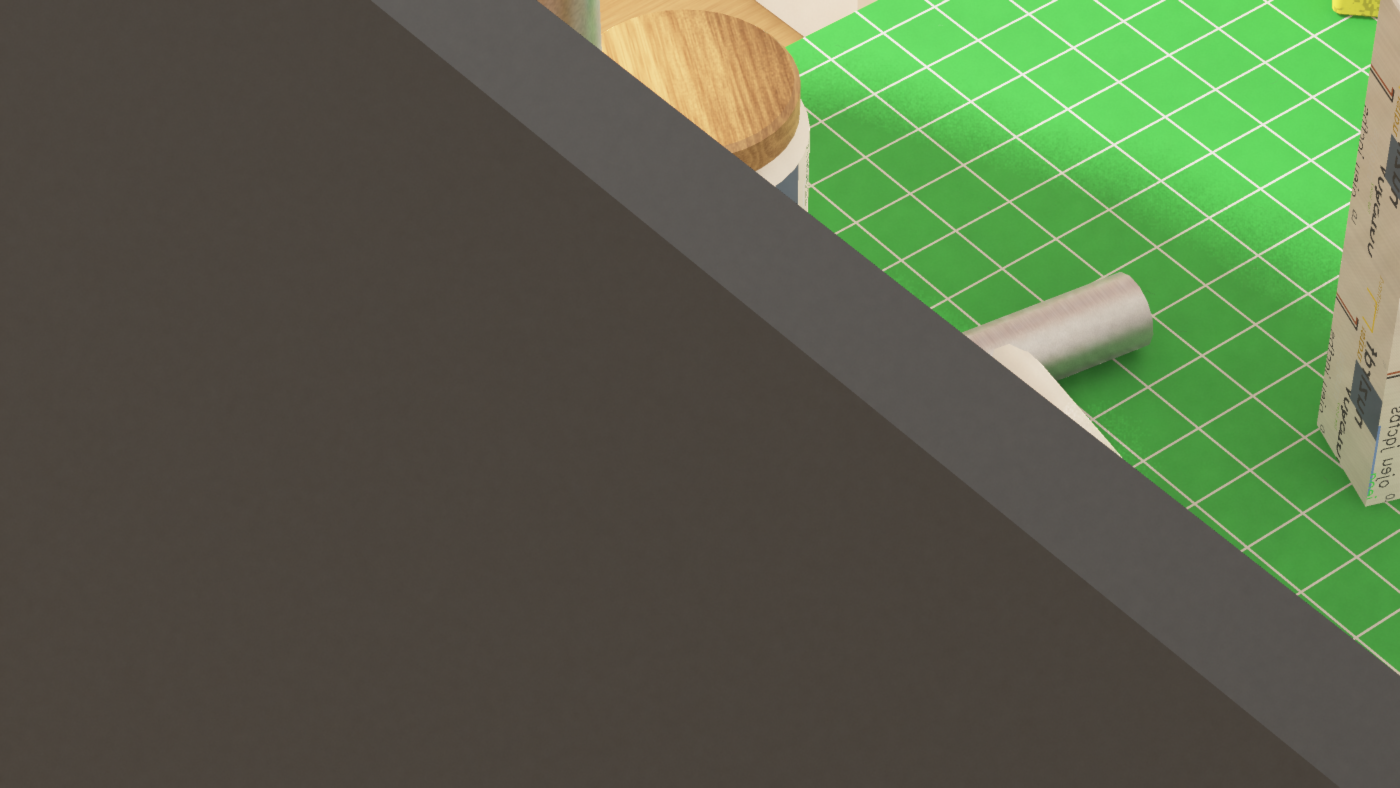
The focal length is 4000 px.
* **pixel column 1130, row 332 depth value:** 1.33 metres.
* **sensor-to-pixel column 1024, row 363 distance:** 1.31 metres.
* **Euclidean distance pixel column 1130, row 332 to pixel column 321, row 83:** 0.71 metres.
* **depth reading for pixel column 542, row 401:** 0.65 metres.
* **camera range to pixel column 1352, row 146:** 1.42 metres.
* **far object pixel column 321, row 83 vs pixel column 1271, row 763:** Pixel column 321, row 83.
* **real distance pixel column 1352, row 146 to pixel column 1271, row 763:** 0.92 metres.
